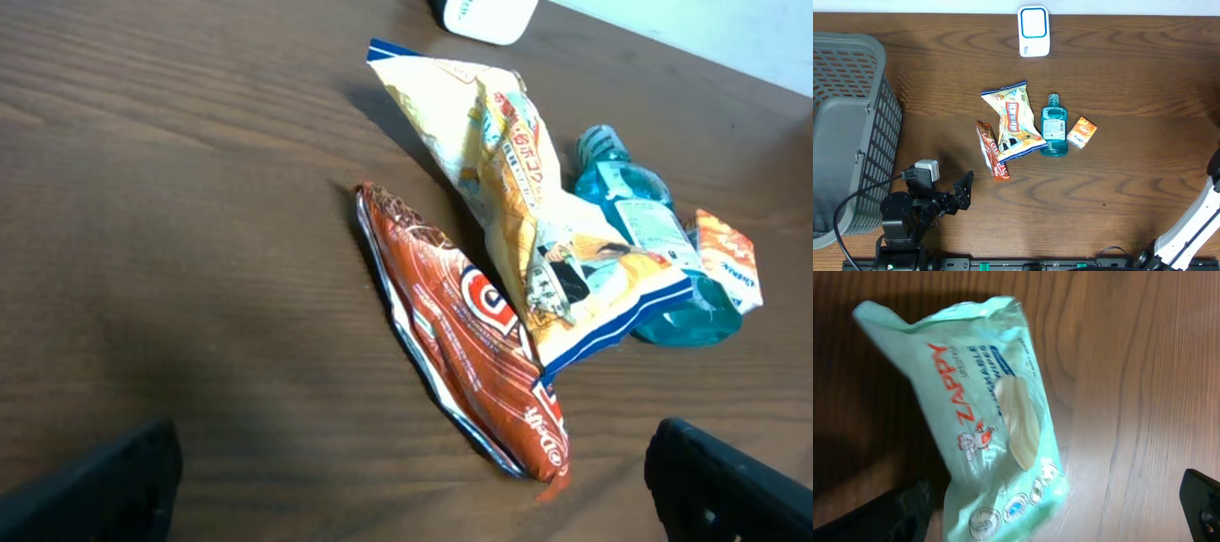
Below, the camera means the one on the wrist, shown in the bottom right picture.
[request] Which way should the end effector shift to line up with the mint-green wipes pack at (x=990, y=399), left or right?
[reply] left
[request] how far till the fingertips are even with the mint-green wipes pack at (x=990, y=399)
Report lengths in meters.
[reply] 0.023
